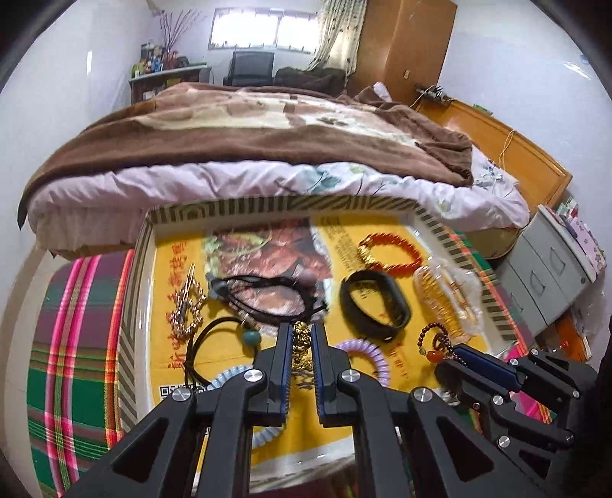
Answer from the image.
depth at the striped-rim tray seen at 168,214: 20.0 centimeters
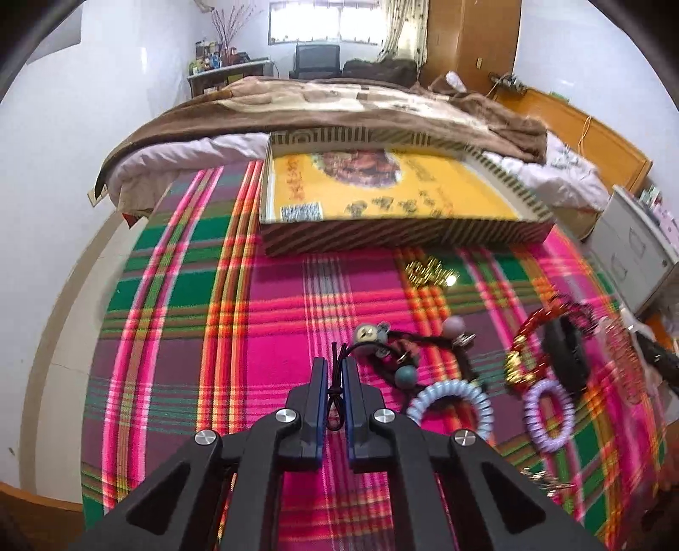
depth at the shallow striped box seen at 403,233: 20.3 centimeters
